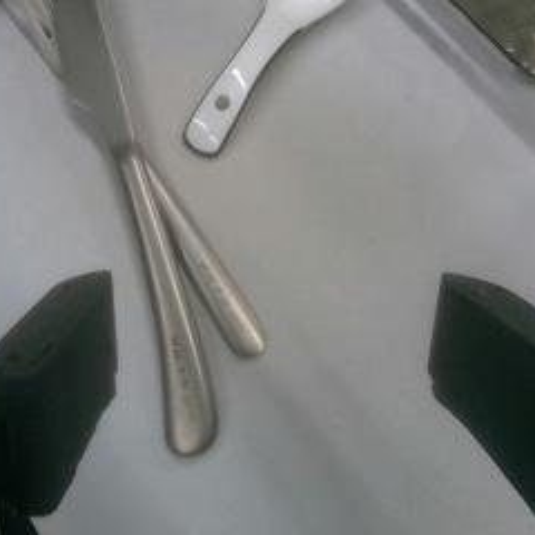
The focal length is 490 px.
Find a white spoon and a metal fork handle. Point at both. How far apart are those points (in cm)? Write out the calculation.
White spoon: pixel (210, 114), depth ≈ 19.0 cm
Metal fork handle: pixel (186, 373), depth ≈ 16.4 cm
Offset across the image ≈ 9.6 cm
Depth offset = 19.0 − 16.4 = 2.6 cm
Total distance = √(offset across the image² + depth offset²) = √(9.6² + 2.6²) = 9.9 cm
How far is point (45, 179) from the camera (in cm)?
18.9
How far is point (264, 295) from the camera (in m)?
0.180
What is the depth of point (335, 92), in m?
0.206
